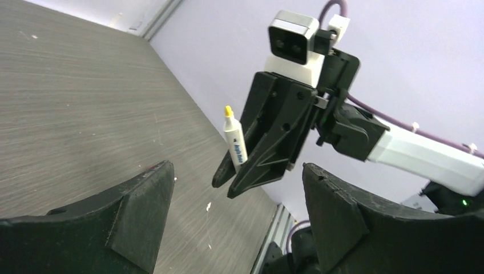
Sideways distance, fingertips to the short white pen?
left 0.4 cm

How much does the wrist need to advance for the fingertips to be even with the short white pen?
roughly 3.6 cm

